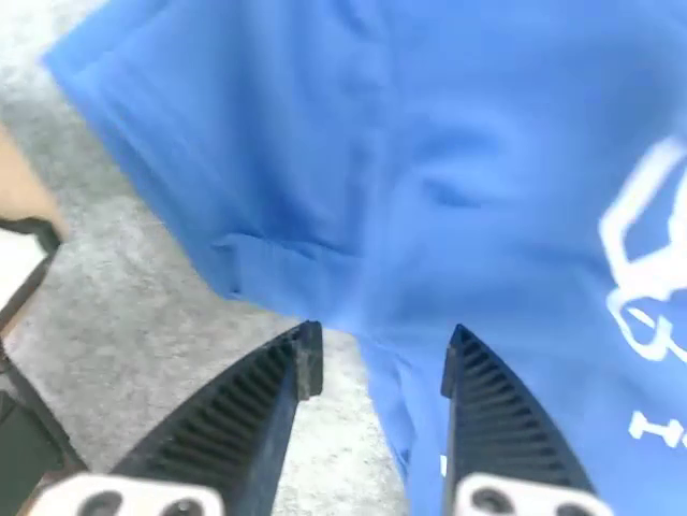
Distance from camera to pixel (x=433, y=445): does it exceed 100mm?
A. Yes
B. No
A
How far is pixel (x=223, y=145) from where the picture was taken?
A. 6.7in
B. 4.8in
A
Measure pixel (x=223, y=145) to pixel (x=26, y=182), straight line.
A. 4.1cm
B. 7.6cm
B
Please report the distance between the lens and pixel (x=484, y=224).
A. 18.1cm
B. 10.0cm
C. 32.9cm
A
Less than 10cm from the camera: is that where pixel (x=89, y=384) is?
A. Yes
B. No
B
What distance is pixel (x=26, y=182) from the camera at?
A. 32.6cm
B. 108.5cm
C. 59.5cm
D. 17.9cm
D
